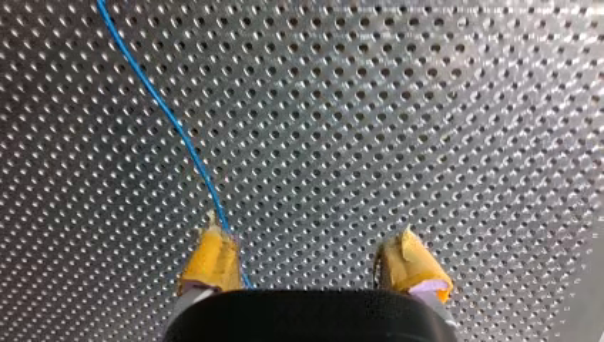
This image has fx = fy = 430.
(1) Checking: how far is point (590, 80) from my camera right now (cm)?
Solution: 36.4 centimeters or so.
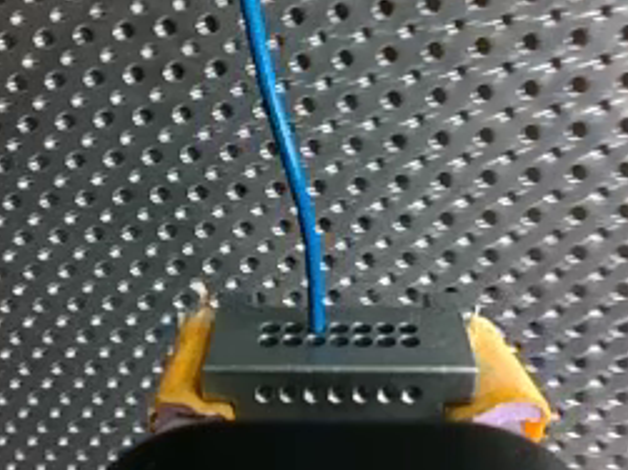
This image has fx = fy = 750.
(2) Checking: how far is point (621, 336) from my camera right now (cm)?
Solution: 36.6 centimeters or so.
